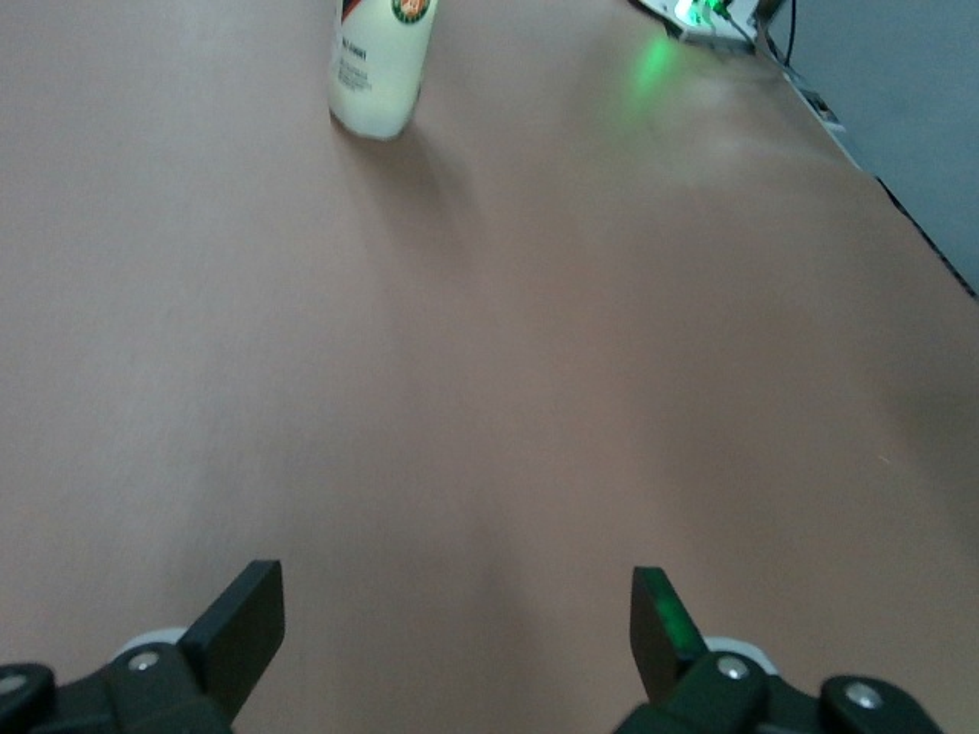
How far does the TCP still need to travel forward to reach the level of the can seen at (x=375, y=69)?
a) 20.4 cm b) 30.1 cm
b
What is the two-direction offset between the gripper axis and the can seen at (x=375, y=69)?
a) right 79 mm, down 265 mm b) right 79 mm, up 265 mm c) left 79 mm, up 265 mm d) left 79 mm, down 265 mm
c
